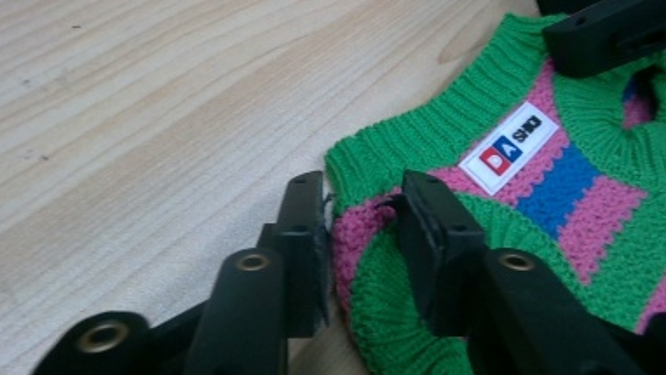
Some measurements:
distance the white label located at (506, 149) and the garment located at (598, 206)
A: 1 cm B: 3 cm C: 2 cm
B
